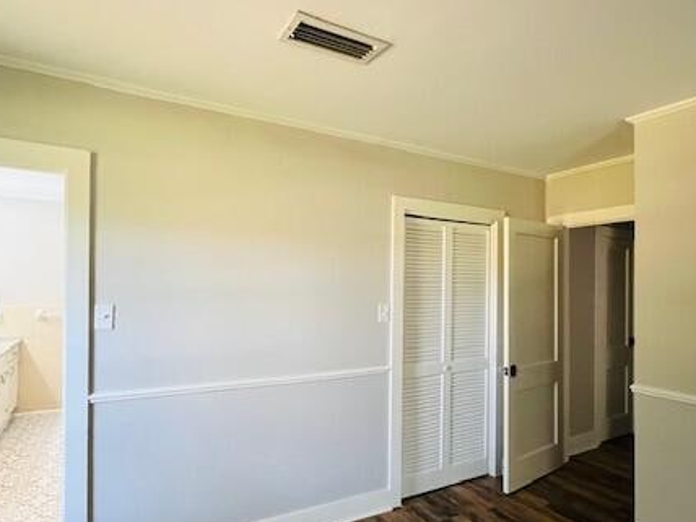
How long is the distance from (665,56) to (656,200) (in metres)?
0.80

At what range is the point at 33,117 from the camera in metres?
1.87

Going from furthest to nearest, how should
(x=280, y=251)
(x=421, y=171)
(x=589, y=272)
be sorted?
(x=589, y=272) > (x=421, y=171) > (x=280, y=251)

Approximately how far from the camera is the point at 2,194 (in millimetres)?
4698

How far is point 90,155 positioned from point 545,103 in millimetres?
2231

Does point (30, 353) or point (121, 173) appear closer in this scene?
point (121, 173)

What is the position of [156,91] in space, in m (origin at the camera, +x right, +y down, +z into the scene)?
(-0.94, -0.82, 2.12)

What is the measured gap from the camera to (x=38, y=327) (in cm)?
481

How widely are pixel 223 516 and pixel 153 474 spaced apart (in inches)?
17.8

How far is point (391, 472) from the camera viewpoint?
2.72m

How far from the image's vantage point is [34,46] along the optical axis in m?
1.74

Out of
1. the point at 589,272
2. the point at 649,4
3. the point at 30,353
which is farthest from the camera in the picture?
the point at 30,353

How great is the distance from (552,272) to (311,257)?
203 cm

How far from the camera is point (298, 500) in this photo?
239cm

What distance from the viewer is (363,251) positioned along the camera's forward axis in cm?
269

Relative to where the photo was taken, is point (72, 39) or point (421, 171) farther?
point (421, 171)

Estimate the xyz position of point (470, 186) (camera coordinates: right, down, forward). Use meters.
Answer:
(0.91, -0.54, 3.20)

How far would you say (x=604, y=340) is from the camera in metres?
4.00

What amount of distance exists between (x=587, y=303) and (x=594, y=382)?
2.41 feet

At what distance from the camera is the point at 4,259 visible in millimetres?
4686

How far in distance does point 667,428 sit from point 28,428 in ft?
17.5

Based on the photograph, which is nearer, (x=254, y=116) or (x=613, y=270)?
(x=254, y=116)

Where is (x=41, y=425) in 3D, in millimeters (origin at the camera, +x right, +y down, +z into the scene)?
(-3178, 1712, 4254)
